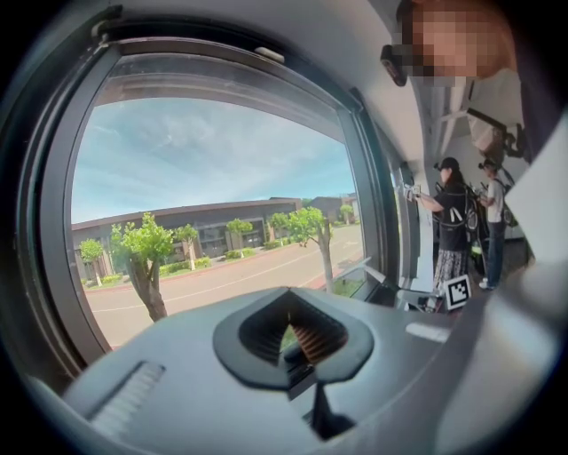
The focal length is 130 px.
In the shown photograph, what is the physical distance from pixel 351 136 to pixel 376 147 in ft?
0.356

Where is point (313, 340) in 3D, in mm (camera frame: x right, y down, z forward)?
(21, 83, 78)

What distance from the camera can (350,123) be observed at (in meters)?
0.437

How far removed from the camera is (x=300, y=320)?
0.294 feet

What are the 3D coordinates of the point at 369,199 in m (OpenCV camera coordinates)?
(0.326, -0.099, 0.458)

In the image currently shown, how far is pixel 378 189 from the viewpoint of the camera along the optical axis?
17.28 inches

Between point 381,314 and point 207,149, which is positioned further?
point 207,149

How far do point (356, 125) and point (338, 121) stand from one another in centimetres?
8.6

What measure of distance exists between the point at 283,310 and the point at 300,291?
0.020m

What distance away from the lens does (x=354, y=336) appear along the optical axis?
0.158 feet

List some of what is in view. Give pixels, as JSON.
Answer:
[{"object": "glass", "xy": [214, 196]}]

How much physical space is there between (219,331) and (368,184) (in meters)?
0.570

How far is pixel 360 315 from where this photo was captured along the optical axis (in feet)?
0.204

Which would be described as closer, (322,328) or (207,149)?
(322,328)

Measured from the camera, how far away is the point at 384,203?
43.8 cm

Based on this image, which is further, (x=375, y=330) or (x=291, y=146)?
(x=291, y=146)

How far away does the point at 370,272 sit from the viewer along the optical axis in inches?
14.53

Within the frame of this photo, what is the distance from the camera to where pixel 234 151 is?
0.342 m
